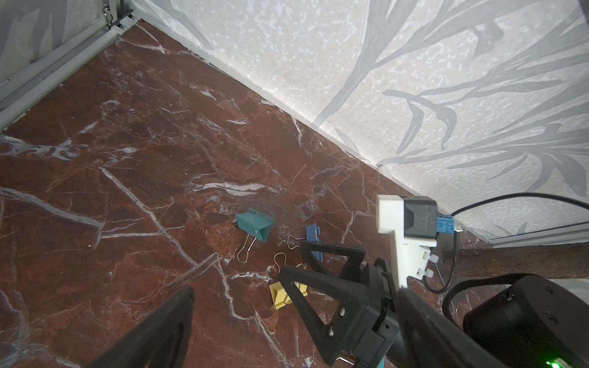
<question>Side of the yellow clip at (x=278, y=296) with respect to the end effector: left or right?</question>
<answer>left</answer>
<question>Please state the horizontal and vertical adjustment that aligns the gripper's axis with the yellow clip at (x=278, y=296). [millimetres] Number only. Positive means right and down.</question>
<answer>-19, 148</answer>
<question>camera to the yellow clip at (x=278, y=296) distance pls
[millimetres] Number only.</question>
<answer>259</answer>
